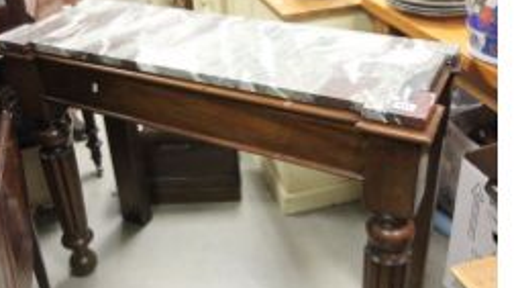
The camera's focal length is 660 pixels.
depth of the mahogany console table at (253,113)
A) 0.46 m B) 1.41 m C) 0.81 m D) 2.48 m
B)

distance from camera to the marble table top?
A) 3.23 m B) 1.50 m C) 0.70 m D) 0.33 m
B)

